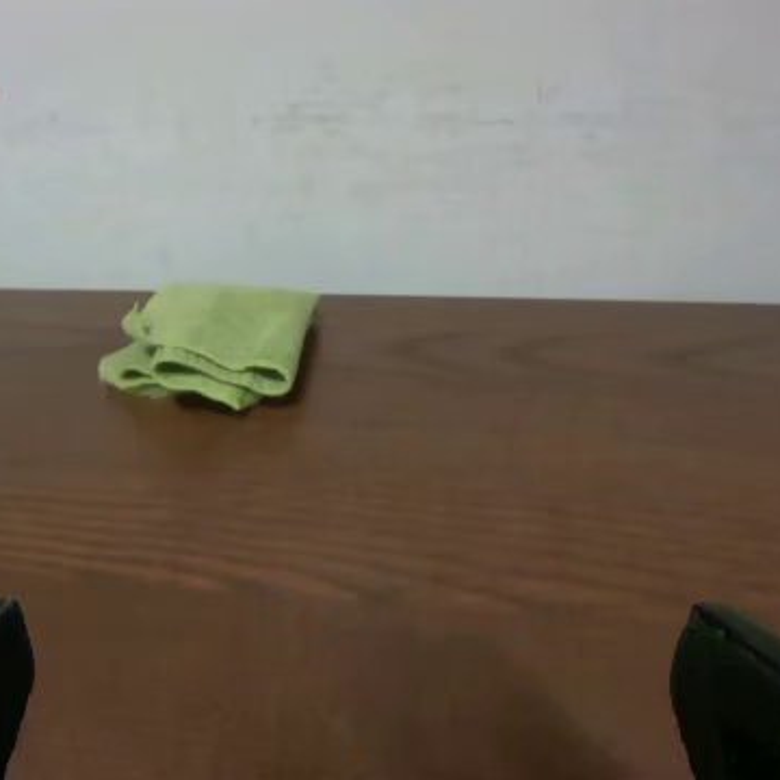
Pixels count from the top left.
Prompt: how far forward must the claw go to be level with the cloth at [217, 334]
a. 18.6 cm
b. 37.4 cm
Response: b

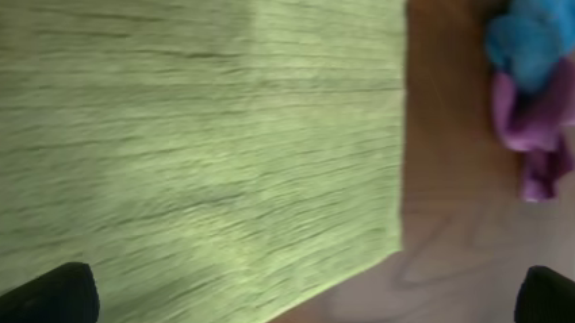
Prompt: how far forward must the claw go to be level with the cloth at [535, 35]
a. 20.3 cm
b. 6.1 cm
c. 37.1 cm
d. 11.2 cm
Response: c

